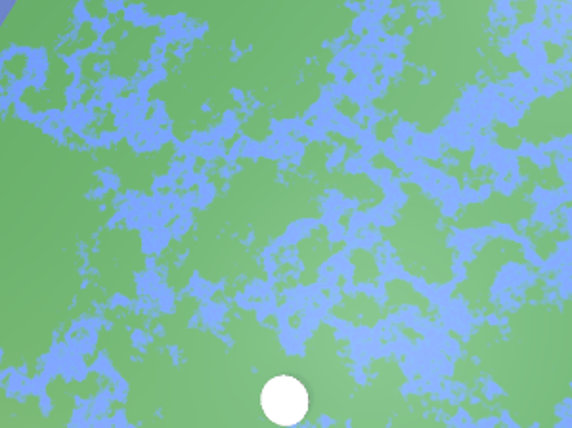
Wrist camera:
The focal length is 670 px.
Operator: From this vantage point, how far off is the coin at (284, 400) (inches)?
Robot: Roughly 11.6 in
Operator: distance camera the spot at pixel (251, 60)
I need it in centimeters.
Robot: Roughly 32.1 cm
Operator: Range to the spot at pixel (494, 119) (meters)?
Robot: Roughly 0.298 m
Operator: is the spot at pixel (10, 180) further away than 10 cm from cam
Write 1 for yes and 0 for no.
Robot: 1
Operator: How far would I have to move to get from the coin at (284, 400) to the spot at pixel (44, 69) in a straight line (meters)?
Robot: Roughly 0.205 m
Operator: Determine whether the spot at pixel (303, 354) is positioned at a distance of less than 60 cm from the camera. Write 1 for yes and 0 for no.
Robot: 1
